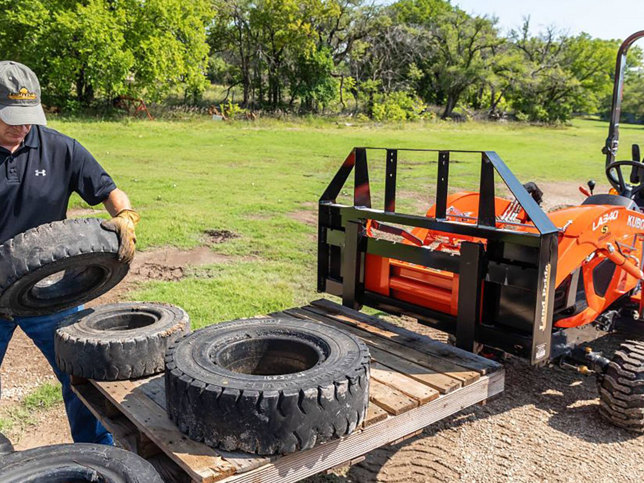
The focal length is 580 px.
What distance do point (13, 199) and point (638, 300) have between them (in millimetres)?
4455

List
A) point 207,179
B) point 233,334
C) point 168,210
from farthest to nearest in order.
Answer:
point 207,179, point 168,210, point 233,334

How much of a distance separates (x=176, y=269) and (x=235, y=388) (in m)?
5.42

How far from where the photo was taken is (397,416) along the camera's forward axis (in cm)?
253

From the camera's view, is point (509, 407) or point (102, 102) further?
point (102, 102)

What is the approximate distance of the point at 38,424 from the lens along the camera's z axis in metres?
4.05

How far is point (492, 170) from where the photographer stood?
320 cm

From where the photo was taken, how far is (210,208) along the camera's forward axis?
10863 millimetres

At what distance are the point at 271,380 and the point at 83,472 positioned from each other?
2.34 feet

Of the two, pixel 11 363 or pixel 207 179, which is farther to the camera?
pixel 207 179

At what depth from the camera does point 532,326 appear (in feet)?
10.4

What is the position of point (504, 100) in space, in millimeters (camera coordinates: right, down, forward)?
(16978, -13137, 53518)

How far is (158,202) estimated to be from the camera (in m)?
11.1

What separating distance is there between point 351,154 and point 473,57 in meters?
50.0

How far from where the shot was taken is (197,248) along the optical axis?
8350 millimetres

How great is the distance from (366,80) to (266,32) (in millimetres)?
8401

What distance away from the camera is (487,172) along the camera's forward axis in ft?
10.5

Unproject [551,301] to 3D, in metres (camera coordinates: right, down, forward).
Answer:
(1.27, 0.33, 3.19)

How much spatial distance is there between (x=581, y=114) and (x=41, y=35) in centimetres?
6920

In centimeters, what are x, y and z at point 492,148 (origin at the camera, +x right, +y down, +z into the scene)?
(761, -416, 2569)

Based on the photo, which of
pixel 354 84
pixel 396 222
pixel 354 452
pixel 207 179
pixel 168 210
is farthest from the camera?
pixel 354 84

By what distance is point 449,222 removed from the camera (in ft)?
11.3
